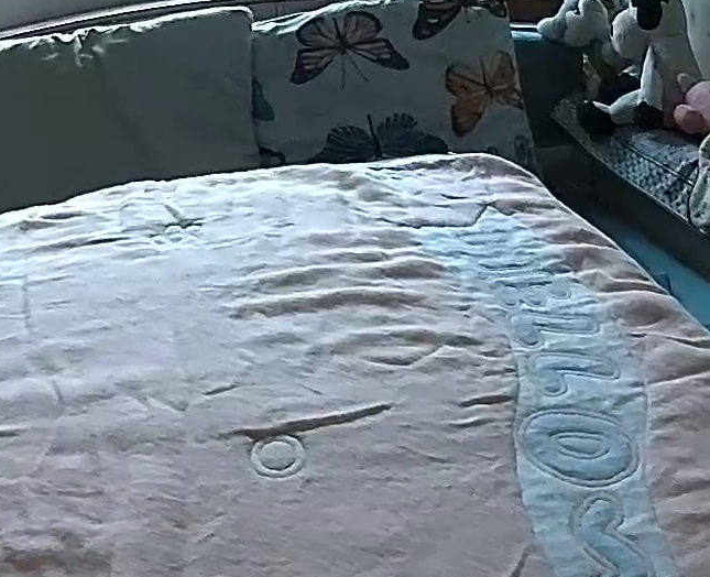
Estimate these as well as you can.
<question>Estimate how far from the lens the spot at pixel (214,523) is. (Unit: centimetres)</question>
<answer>The depth is 26.4 cm.</answer>
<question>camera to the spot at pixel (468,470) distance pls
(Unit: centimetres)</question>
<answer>The camera is 29.5 cm from the spot at pixel (468,470).</answer>
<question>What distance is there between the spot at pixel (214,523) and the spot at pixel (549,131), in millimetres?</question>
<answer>Around 1385 mm.</answer>
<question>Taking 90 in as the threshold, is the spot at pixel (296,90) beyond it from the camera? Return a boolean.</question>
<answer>False</answer>
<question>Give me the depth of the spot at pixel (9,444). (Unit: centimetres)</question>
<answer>Approximately 30.8 cm.</answer>
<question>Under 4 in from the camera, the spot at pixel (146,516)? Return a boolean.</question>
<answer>False</answer>
